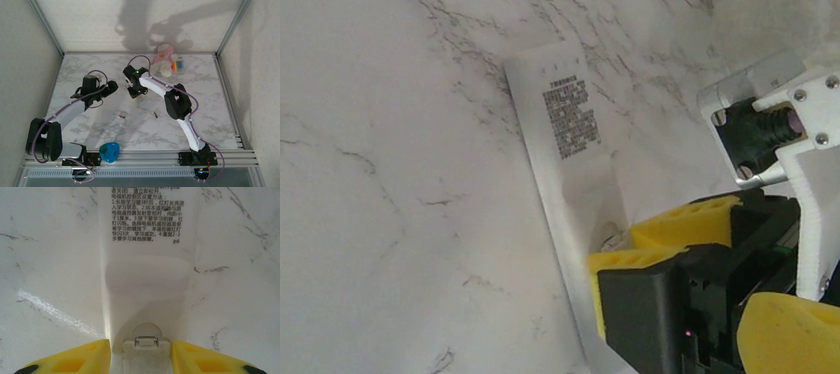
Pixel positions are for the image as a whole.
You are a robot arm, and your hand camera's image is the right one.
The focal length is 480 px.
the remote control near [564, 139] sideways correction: Right by 3 cm
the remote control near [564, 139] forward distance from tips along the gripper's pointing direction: 15 cm
